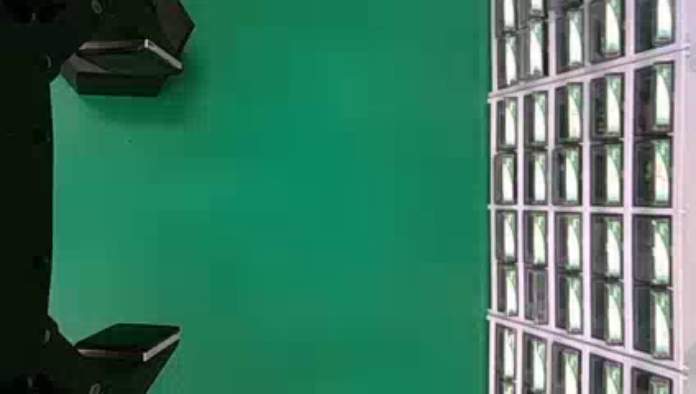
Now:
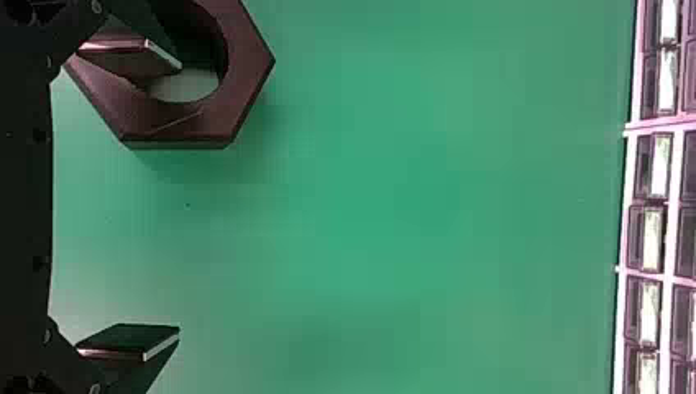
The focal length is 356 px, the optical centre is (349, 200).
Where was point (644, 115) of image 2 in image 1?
[500, 86]
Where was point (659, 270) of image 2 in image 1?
[514, 201]
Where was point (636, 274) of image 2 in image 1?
[501, 208]
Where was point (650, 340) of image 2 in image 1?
[511, 256]
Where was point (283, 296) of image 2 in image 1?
[214, 219]
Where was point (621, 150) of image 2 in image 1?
[487, 113]
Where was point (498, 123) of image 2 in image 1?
[384, 89]
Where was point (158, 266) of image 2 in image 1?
[107, 193]
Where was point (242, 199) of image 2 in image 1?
[175, 141]
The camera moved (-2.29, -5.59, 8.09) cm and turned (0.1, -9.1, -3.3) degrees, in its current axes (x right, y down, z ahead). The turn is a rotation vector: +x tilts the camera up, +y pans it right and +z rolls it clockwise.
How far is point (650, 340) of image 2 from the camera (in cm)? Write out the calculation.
Match in image 1: (511, 256)
Lens distortion: small
With the camera's turn undone = (511, 256) rotated by (-0.1, 9.1, 3.3) degrees = (581, 274)
Disparity in x = 581 − 650 = -69 px
Pixels from centre = 581 − 349 = 232 px
Depth = (focal length × move right − pixels from centre × move ahead) ÷ disparity = (356 × (-2.29) − 232 × 8.09) ÷ (-69) = (-815.24 − 1876.88) ÷ (-69) = -2692.12 ÷ (-69) = 39.0 cm
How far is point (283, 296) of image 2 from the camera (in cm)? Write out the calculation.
Match in image 1: (214, 219)
Lens distortion: small
With the camera's turn undone = (214, 219) rotated by (-0.1, 9.1, 3.3) degrees = (275, 213)
Disparity in y = 213 − 296 = -83 px
Pixels from centre = 213 − 200 = 13 px
Depth = (focal length × move down − pixels from centre × move ahead) ÷ disparity = (356 × (-5.59) − 13 × 8.09) ÷ (-83) = (-1990.04 − 105.17) ÷ (-83) = -2095.21 ÷ (-83) = 25.2 cm
